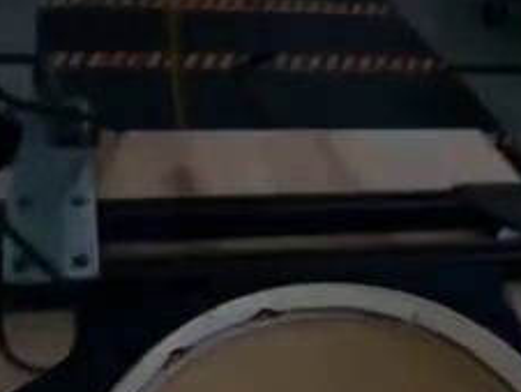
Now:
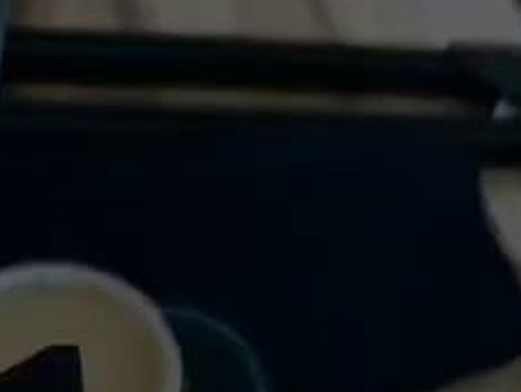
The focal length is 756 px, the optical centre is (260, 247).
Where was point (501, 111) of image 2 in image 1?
[505, 236]
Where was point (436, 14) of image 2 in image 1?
[436, 164]
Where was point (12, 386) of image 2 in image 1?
on the gripper
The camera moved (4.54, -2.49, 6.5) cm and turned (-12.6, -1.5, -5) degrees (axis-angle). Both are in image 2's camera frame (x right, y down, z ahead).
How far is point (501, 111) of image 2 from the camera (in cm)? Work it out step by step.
Match in image 1: (505, 236)
Lens distortion: small
With the camera's turn undone = (505, 236) rotated by (12.6, 1.5, 5) degrees = (541, 89)
Parallax in x = 541 − 501 = 40 px
Pixels from centre = 541 − 260 = 281 px
Depth = (focal length × move right − pixels from centre × move ahead) ÷ parallax = (756 × 4.54 − 281 × 6.5) ÷ 40 = (3432.24 − 1826.5) ÷ 40 = 1605.74 ÷ 40 = 40.1 cm
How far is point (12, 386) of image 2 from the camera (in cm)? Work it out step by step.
Match in image 1: it moves with the camera, so can't triangulate
Depth ≈ 9.0 cm
